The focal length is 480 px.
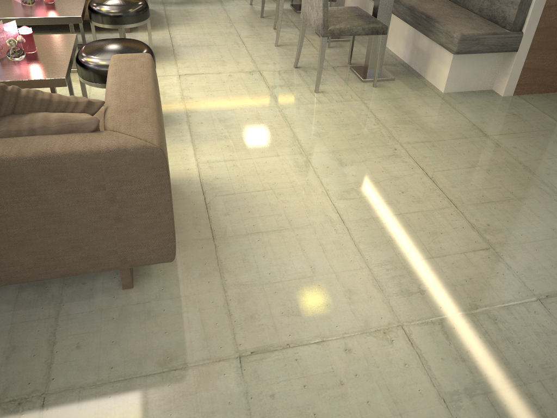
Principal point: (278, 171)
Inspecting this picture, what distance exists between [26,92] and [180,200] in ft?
2.88

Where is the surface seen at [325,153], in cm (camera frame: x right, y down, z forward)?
(26, -10, 266)

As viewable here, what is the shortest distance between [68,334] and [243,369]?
1.99ft

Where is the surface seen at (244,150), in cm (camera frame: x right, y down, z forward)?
(-19, -11, 264)

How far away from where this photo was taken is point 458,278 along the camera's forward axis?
1.92 m

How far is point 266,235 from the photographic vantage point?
207cm

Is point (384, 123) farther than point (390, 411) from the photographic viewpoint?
Yes

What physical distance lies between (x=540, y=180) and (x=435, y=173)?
1.82 feet

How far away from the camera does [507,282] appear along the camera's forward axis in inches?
75.3

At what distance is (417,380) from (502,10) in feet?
8.59

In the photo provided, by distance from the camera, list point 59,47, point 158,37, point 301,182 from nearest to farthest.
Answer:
point 301,182, point 59,47, point 158,37

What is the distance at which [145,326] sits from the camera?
1.66 metres

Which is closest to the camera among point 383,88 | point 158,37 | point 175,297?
point 175,297

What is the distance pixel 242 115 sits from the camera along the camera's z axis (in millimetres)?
2980

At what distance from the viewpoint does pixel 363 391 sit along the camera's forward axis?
150 cm

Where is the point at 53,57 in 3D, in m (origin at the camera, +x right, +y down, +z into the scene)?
(-1.19, -0.60, 2.53)

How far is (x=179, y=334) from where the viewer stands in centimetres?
163

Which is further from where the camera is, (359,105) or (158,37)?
(158,37)

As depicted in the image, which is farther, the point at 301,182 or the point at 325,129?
the point at 325,129

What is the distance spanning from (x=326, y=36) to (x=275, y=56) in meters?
0.79

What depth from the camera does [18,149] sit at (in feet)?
4.57

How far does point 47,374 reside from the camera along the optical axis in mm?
1492

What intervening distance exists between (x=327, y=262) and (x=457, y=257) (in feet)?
1.82
